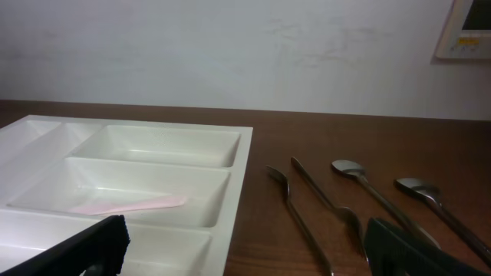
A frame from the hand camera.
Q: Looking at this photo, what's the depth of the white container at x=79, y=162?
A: 0.356 m
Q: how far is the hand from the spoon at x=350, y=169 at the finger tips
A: 0.353 m
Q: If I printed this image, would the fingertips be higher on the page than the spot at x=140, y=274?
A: yes
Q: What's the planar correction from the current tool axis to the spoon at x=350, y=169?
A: 0.171 m to the right; 0.143 m down
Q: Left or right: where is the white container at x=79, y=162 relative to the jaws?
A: left
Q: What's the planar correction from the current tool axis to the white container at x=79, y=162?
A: 0.238 m to the left; 0.109 m down
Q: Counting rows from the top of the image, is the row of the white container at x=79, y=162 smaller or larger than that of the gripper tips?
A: smaller
